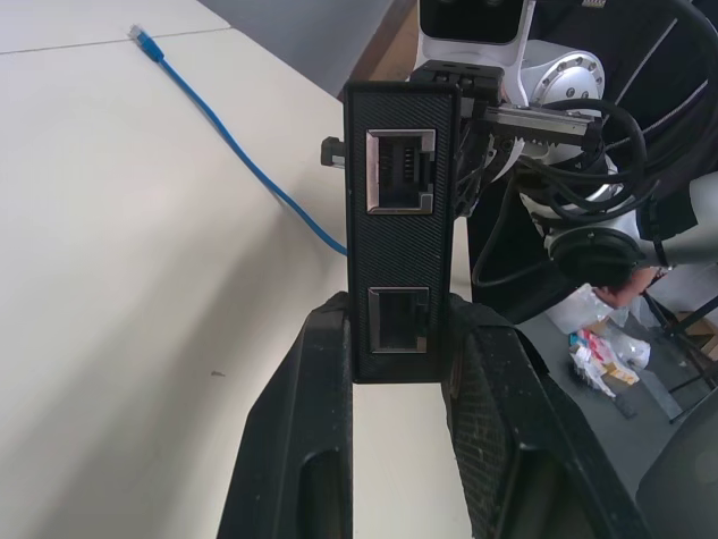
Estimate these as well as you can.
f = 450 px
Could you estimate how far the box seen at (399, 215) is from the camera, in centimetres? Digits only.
9
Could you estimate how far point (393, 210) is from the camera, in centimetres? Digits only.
9
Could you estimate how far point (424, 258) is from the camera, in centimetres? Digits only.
9
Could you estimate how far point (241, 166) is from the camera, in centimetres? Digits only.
36
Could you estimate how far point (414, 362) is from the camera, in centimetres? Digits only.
9
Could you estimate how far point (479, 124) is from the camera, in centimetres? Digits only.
20
